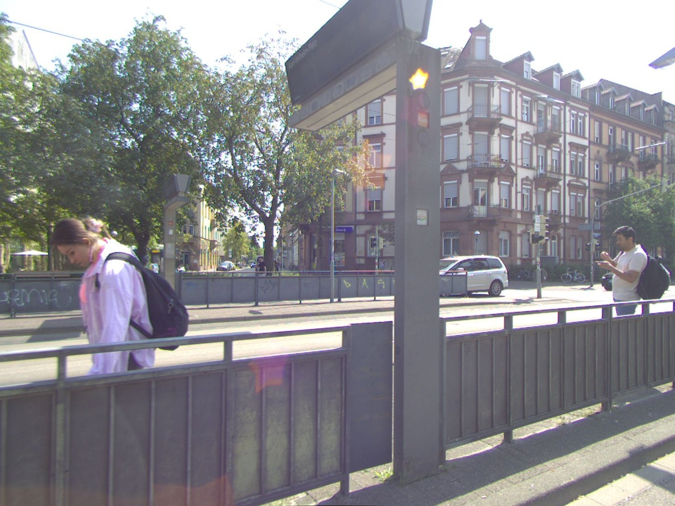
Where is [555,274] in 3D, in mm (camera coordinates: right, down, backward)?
(16855, 1598, -32110)

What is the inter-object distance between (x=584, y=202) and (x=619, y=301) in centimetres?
3987

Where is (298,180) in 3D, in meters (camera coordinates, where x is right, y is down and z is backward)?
(-2.06, -3.64, -21.77)

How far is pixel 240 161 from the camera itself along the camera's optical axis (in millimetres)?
20590

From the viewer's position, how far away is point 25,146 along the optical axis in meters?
16.1

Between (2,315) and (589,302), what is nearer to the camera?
(2,315)

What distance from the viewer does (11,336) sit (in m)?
7.52

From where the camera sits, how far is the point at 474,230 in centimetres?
2905

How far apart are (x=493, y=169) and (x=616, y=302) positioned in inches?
1123

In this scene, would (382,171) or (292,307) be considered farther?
(382,171)

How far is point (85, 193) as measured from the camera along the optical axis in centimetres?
1750

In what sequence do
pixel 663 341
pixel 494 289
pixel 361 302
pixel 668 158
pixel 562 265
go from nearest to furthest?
pixel 663 341 < pixel 361 302 < pixel 494 289 < pixel 562 265 < pixel 668 158

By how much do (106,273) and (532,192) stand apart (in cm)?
3818

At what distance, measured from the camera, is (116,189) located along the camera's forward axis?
16.6 meters

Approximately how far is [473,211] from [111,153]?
988 inches

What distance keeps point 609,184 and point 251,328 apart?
43.5 m

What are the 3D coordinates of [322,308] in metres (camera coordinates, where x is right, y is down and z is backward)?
(-0.41, 1.44, -11.21)

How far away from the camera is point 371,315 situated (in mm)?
10858

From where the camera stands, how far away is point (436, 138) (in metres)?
2.64

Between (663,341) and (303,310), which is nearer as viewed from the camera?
(663,341)

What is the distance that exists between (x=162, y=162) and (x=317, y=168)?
24.8 ft

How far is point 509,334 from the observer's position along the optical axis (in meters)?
8.26

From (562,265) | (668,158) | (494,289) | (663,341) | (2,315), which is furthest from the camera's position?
(668,158)
